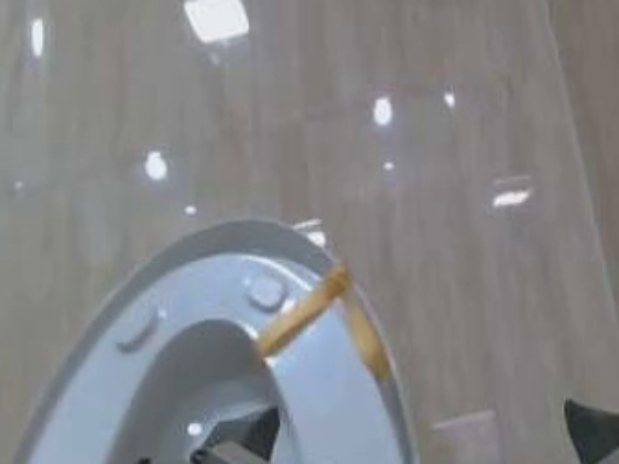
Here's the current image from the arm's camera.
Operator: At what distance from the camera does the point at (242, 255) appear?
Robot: roughly 625 mm
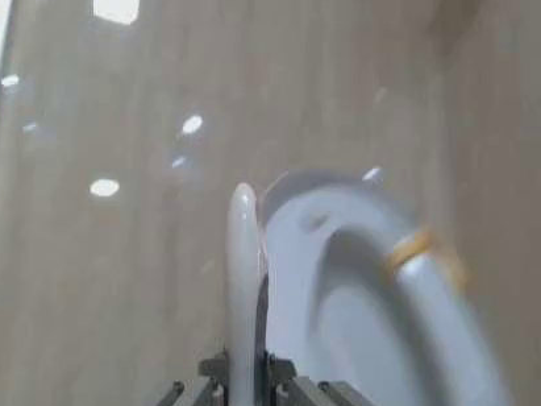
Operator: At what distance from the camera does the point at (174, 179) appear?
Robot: roughly 867 mm
